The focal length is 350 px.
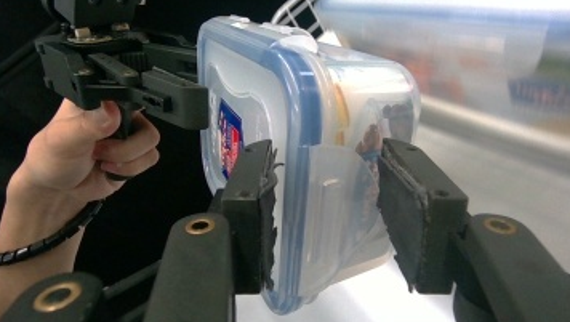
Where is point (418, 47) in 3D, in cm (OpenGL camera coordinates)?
(7.0, 5.9, -17.7)

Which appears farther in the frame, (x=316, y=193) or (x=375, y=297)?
(x=375, y=297)

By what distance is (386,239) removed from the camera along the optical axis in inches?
4.97

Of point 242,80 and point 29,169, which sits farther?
point 29,169

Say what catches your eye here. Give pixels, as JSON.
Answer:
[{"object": "container", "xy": [279, 109]}]

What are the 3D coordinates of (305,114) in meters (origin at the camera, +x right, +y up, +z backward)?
(0.005, 0.012, -0.090)

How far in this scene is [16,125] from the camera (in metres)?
1.016

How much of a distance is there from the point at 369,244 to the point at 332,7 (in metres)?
0.166

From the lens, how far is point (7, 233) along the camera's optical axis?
0.291 m

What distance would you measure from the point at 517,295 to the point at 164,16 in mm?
1195

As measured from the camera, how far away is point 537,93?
0.138 m

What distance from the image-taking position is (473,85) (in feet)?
0.546

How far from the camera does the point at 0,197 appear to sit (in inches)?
41.92

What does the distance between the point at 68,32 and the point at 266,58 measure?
175 millimetres

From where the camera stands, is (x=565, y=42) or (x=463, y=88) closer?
(x=565, y=42)

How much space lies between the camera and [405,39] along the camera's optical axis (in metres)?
0.181

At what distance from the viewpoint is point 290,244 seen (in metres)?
0.099

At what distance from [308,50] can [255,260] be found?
2.54 inches
